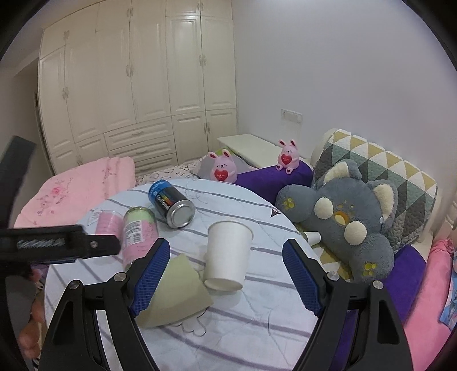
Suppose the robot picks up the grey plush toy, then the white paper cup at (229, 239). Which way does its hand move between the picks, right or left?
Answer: Left
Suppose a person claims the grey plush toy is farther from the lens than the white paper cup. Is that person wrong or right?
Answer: Right
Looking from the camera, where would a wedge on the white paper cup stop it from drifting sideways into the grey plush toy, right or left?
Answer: Right
